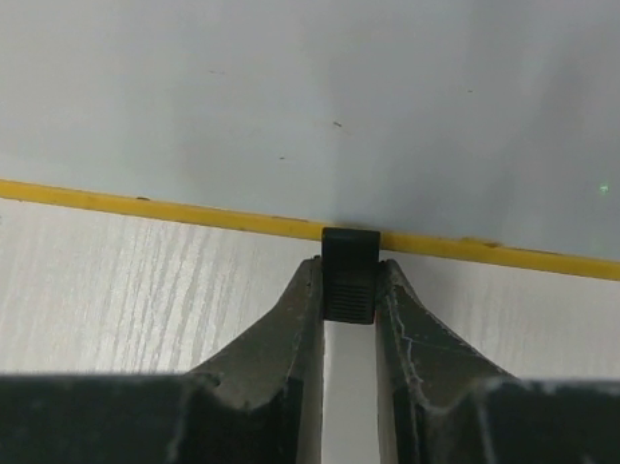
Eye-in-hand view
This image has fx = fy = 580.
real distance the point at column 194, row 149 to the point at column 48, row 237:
5.0 centimeters.
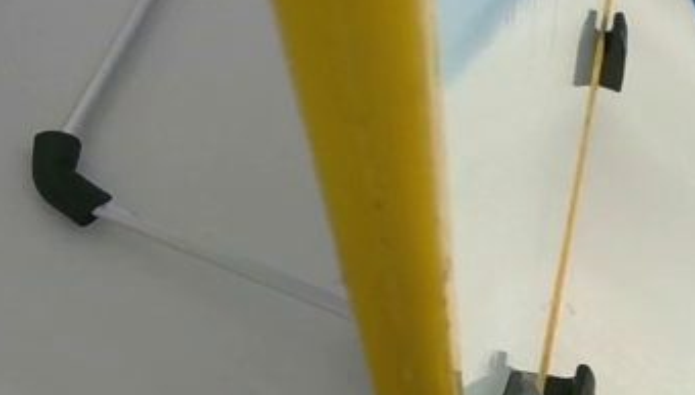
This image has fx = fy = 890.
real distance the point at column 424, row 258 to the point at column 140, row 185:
19.5 centimeters.
